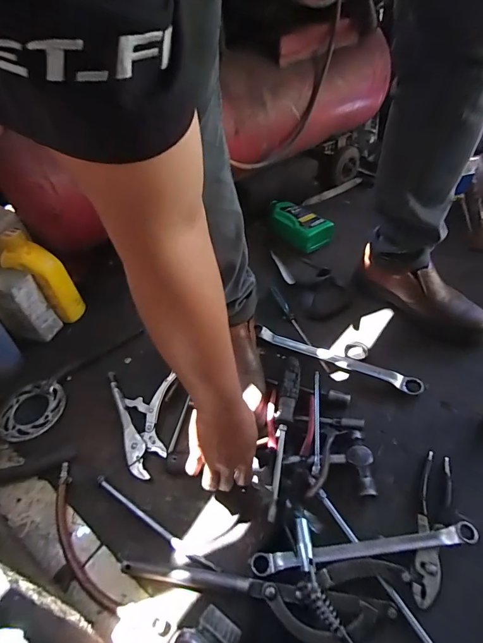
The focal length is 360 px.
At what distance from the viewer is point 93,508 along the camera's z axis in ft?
1.800

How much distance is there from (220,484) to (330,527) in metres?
0.169

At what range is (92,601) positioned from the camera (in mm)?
470

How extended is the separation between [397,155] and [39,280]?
701mm

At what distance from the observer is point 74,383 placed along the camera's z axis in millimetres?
705

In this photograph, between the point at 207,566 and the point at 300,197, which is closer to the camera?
the point at 207,566

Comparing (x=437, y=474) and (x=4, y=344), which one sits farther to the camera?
(x=4, y=344)

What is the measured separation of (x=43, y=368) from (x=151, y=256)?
660 millimetres

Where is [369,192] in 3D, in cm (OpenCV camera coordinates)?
(40.5, -40.7, 113.0)

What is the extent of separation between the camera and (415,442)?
1.859 feet

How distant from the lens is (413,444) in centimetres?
56.4

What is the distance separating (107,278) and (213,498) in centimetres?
57.6

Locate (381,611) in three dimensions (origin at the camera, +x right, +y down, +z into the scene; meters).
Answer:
(0.162, 0.336, 0.413)

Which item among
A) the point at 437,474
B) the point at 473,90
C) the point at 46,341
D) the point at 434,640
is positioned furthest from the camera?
the point at 46,341

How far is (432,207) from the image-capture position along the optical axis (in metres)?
0.594

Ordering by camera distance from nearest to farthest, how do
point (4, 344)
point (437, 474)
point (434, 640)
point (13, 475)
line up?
1. point (434, 640)
2. point (437, 474)
3. point (13, 475)
4. point (4, 344)

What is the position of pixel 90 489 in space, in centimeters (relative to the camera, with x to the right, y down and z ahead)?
(-24.0, 26.7, 56.8)

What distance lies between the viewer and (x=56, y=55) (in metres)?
0.155

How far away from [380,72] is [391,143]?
65.7 centimetres

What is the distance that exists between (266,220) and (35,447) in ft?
2.497

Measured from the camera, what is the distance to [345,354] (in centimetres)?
68.9

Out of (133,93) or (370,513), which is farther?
(370,513)

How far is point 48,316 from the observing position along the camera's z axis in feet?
2.513
